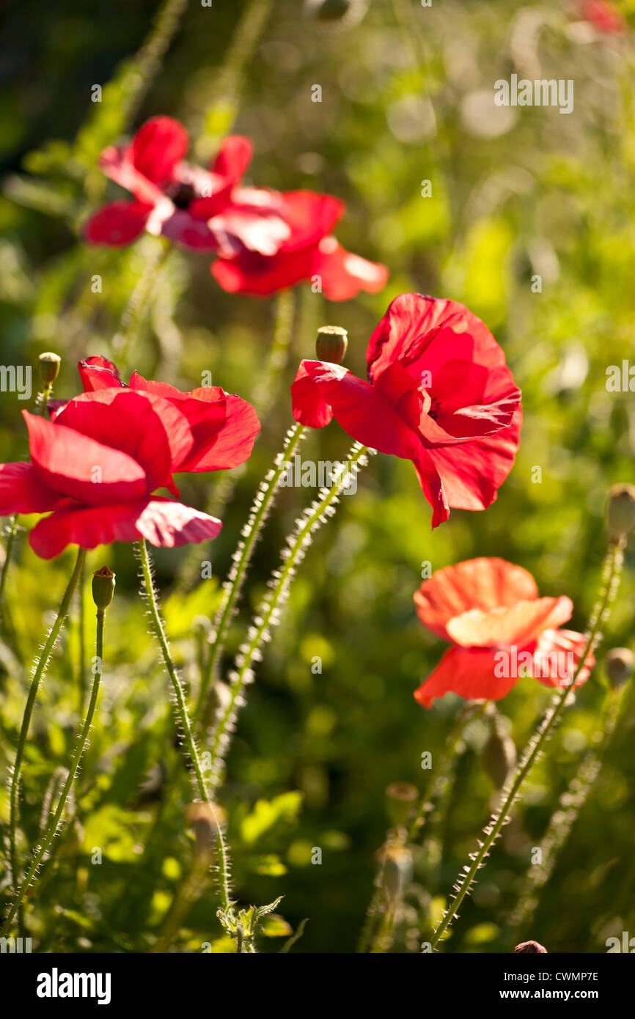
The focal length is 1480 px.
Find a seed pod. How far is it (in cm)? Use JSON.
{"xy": [396, 870], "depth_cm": 48.5}
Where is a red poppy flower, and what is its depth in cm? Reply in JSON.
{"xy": [426, 402], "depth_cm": 46.3}
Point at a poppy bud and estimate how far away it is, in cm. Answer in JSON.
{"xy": [498, 755], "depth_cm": 56.6}
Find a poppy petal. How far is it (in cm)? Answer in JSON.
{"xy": [122, 525], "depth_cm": 41.3}
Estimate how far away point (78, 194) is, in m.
0.763
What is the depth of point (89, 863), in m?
0.578
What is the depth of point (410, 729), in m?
0.771
